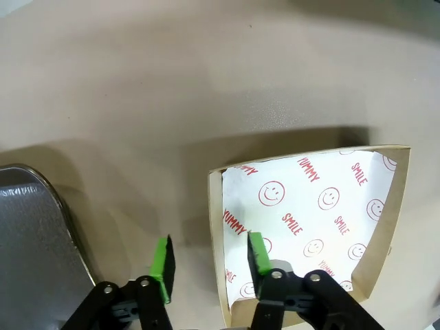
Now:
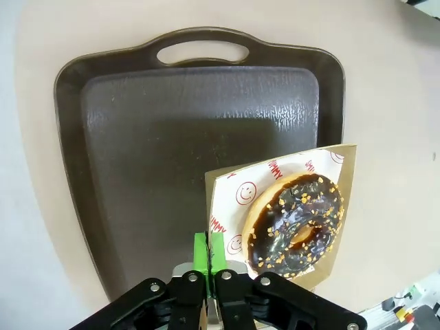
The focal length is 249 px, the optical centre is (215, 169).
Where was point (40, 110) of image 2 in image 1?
out of view
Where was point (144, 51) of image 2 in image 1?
out of view
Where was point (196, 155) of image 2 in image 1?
out of view
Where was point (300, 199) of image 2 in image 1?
out of view
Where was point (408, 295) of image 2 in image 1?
out of view
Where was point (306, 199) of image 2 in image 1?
out of view
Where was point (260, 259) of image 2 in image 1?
out of view
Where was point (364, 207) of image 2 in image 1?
out of view
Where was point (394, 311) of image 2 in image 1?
out of view
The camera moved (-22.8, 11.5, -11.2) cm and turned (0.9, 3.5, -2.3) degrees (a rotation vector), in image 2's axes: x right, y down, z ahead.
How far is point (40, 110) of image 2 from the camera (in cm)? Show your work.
In image 1: out of view, so can't triangulate
Depth ≈ 21.7 cm
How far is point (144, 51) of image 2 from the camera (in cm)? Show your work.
In image 1: out of view, so can't triangulate
Depth ≈ 20.0 cm
